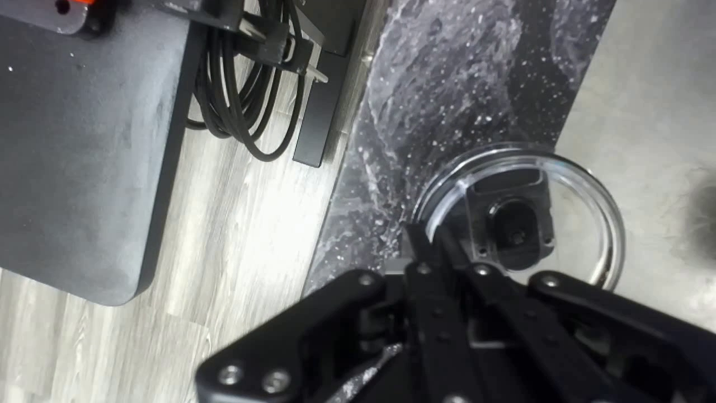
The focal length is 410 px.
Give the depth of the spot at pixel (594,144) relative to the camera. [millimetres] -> Around 307mm.
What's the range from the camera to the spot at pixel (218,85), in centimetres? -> The depth is 25.9cm.
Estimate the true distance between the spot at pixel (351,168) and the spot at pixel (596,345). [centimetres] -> It comes to 12.1cm.
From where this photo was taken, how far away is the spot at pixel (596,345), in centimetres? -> 11.0cm or so.
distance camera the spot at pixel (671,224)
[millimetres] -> 312mm or so.
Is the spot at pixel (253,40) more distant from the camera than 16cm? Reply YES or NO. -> YES
